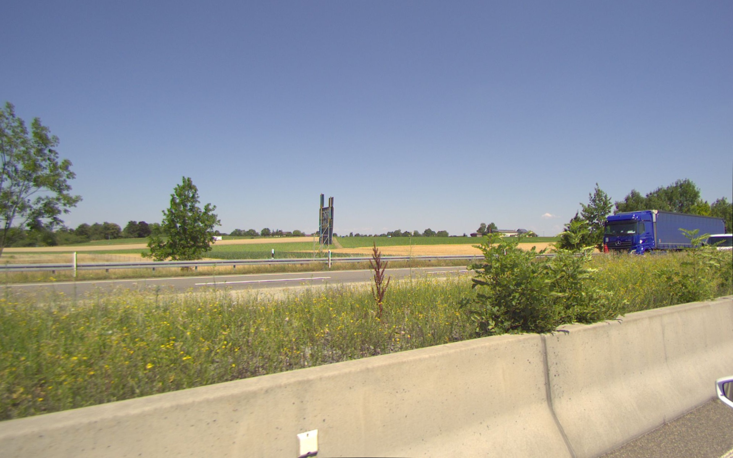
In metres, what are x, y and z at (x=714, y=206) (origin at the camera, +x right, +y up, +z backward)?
(55.89, 3.93, -60.94)

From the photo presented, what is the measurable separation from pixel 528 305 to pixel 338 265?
2174 centimetres

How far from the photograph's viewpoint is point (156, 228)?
21.7m

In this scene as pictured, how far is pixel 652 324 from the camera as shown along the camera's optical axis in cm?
348

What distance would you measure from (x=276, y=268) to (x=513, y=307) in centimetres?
2061

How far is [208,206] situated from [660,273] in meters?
23.7

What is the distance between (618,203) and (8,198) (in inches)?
2310

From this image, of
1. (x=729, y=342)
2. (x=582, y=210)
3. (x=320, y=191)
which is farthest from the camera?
(x=582, y=210)

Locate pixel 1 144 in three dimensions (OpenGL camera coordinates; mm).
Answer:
(-19412, 4428, -19855)

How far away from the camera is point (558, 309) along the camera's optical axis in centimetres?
281

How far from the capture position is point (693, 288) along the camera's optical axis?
4.27m

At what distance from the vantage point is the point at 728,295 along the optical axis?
4496mm

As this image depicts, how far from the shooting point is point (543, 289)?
8.64 ft

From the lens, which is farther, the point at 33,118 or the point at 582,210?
the point at 582,210

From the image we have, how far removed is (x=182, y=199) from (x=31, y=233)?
717 centimetres

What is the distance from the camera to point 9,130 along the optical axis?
1924cm

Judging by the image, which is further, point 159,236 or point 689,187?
point 689,187

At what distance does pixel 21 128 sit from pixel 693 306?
26.4m

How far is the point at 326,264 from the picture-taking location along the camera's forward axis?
2390cm

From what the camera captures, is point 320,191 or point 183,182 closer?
point 183,182

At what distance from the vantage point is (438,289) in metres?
4.58

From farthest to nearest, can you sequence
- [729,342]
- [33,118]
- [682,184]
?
[682,184] > [33,118] > [729,342]

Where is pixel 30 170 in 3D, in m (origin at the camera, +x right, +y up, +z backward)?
(-16.29, 2.85, -18.07)
